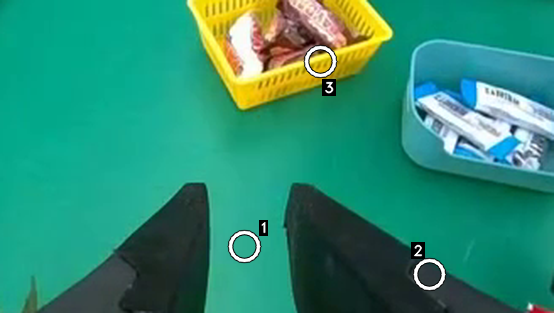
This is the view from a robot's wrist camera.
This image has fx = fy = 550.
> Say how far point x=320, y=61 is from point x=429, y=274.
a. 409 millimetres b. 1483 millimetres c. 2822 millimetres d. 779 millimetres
a. 409 millimetres
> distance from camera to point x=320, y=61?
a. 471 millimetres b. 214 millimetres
a. 471 millimetres
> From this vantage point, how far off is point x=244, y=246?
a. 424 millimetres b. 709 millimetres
a. 424 millimetres
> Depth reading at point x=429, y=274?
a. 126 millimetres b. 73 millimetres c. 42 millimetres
b. 73 millimetres
